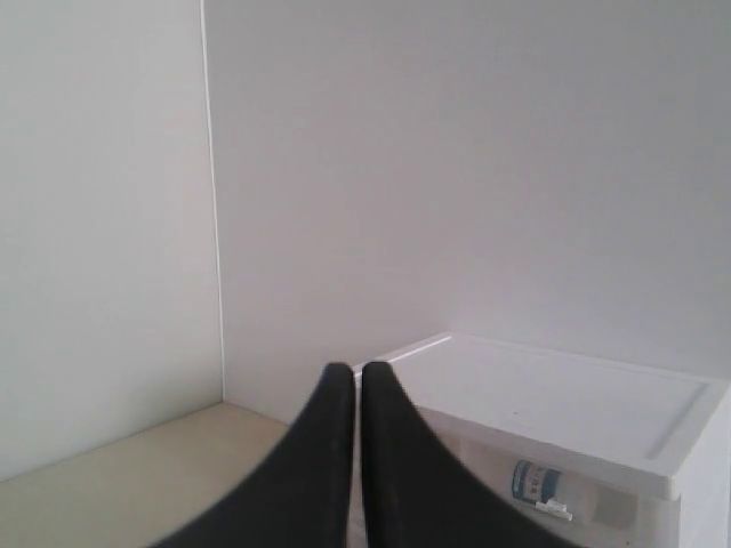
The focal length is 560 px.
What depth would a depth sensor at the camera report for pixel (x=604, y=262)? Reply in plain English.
It's about 67.2 cm away.
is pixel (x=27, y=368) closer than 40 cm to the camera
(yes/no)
No
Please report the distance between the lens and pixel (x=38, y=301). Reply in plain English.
Estimated at 90.0 cm.
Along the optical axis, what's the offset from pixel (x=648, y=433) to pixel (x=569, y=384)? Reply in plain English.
My estimate is 12.3 cm.
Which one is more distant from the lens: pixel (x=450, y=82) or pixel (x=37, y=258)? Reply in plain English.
Pixel (x=37, y=258) is deeper.
